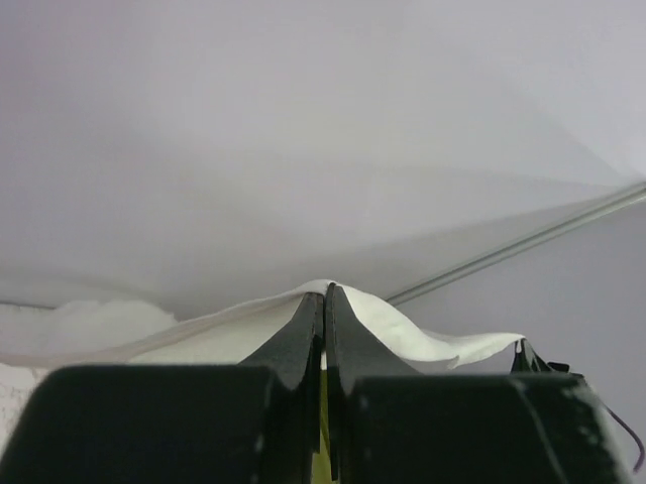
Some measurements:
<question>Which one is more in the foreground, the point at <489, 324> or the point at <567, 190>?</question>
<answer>the point at <567, 190></answer>
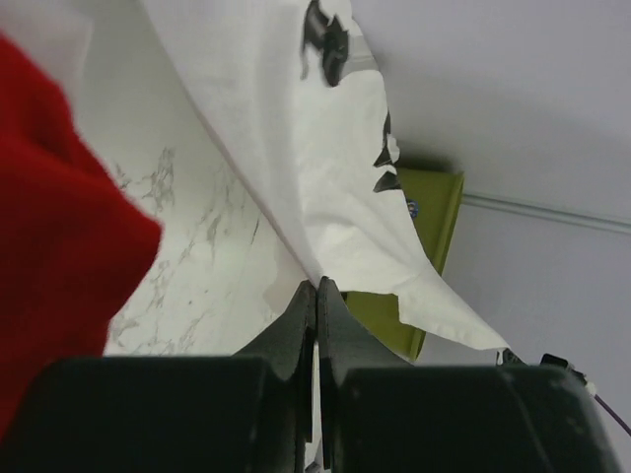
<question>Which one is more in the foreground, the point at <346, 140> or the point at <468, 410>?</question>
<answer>the point at <468, 410></answer>
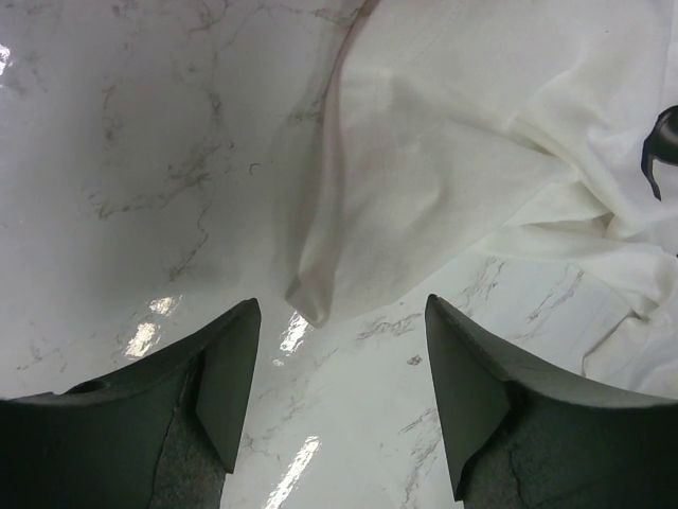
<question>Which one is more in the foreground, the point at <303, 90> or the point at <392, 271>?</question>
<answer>the point at <303, 90></answer>
